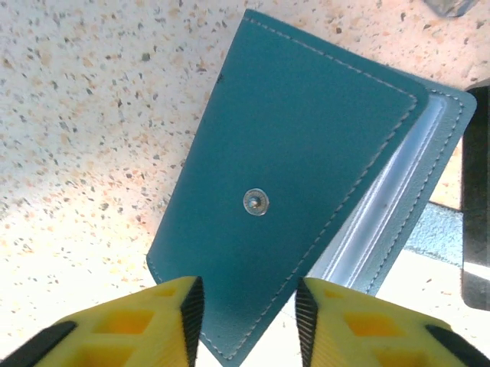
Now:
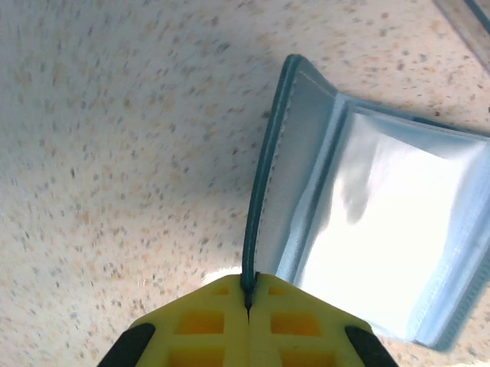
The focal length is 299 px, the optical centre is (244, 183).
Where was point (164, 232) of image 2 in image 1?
[65, 200]
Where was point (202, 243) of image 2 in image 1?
[103, 209]
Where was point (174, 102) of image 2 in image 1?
[52, 55]
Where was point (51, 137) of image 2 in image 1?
out of view
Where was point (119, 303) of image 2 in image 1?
[36, 279]
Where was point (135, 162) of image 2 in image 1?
[26, 126]
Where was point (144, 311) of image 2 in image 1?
[59, 286]
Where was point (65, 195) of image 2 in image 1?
out of view
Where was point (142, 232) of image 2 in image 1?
[44, 202]
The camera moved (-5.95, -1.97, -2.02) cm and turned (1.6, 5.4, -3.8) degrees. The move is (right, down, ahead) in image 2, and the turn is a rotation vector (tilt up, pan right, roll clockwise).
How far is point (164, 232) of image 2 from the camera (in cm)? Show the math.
Same point in image 1: (65, 200)
Lens distortion: small
Corrected for the turn = (65, 200) rotated by (-1.6, -5.4, 3.8) degrees = (23, 196)
Shift in x = 23 - 164 = -141 px
Pixels from centre = 23 - 244 = -221 px
Depth = (focal length * move right - pixels from centre * move ahead) / shift = (299 * (-5.95) - (-221) * (-2.02)) / (-141) = (-1779.05 - 446.42) / (-141) = -2225.47 / (-141) = 15.8 cm
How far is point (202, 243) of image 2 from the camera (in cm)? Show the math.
Same point in image 1: (103, 209)
Lens distortion: small
Corrected for the turn = (103, 209) rotated by (-1.6, -5.4, 3.8) degrees = (65, 208)
Shift in x = 65 - 202 = -137 px
Pixels from centre = 65 - 244 = -179 px
Depth = (focal length * move right - pixels from centre * move ahead) / shift = (299 * (-5.95) - (-179) * (-2.02)) / (-137) = (-1779.05 - 361.58) / (-137) = -2140.63 / (-137) = 15.6 cm
